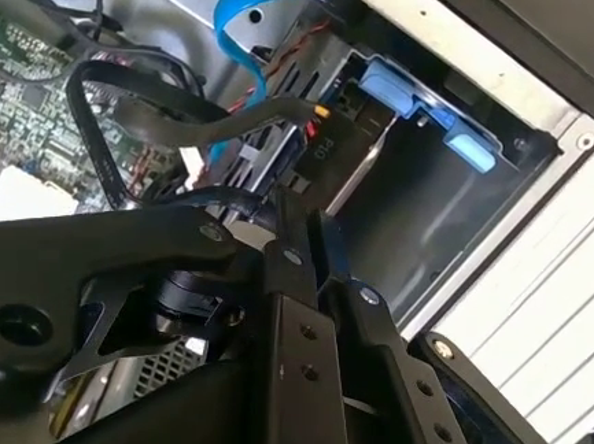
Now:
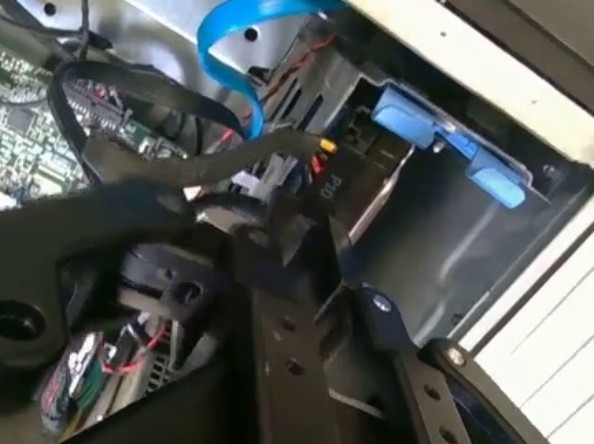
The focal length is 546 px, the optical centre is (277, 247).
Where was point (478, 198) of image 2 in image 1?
[456, 167]
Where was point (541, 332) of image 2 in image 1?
[520, 312]
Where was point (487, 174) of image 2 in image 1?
[462, 140]
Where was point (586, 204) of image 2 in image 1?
[547, 169]
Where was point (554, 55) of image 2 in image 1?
[520, 34]
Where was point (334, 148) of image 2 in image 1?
[327, 113]
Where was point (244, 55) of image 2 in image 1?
[249, 35]
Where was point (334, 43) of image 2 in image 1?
[329, 26]
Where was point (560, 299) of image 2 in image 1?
[539, 281]
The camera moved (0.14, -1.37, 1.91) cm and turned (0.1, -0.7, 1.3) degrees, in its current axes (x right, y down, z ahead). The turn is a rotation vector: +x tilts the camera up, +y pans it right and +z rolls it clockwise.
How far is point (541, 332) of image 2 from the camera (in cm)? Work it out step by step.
In image 1: (520, 312)
Lens distortion: small
Without the rotation = (520, 312) rotated by (-0.1, 0.7, -1.3) degrees = (530, 308)
Parallax in y = 308 − 332 = -24 px
Pixels from centre = 308 − 247 = 61 px
Depth = (focal length × move down − pixels from centre × move ahead) / parallax = (546 × (-1.37) − 61 × 1.91) / (-24) = (-748.02 − 116.51) / (-24) = -864.53 / (-24) = 36.0 cm
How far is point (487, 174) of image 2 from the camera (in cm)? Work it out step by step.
In image 1: (462, 140)
Lens distortion: small
Without the rotation = (462, 140) rotated by (-0.1, 0.7, -1.3) degrees = (467, 136)
Parallax in y = 136 − 174 = -38 px
Pixels from centre = 136 − 247 = -111 px
Depth = (focal length × move down − pixels from centre × move ahead) / parallax = (546 × (-1.37) − (-111) × 1.91) / (-38) = (-748.02 − (-212.01)) / (-38) = -536.01 / (-38) = 14.1 cm
